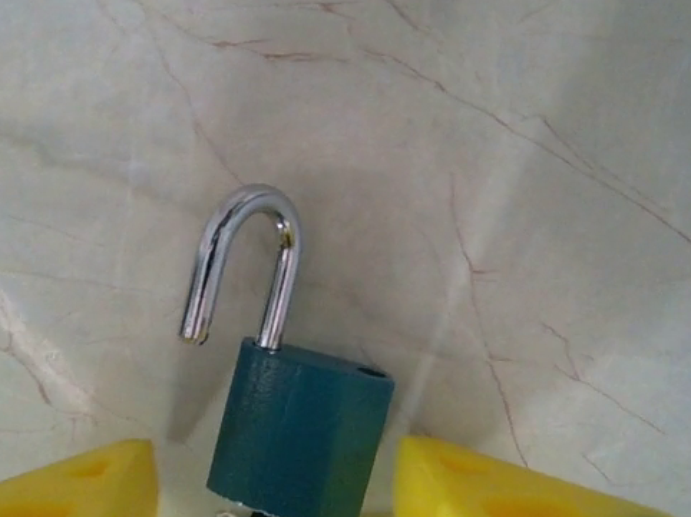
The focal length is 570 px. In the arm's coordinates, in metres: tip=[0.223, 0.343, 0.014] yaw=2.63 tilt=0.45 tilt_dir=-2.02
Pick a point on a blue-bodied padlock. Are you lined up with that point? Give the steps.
Blue-bodied padlock: at (306, 411)
Where the gripper would land: (274, 469)
Offset right in the image ≈ 0.005 m
Offset up in the image ≈ 0.012 m
Image right, in the arm's axes = (cos(yaw), sin(yaw)) = (cos(2.63), sin(2.63)) = (-0.872, 0.490)
Image up, in the arm's axes = (-sin(yaw), cos(yaw)) = (-0.490, -0.872)
Move = offset right × image right + offset up × image up = 0.005 × (-0.872, 0.490) + 0.012 × (-0.490, -0.872) = (-0.010, -0.008) m
Target = tip + move = (0.223, 0.343) + (-0.010, -0.008) = (0.213, 0.335) m
Distance to move = √((-0.010)² + (-0.008)²) = 0.013 m
Lined up (within 0.02 m)? 0.013 < 0.02, so yes
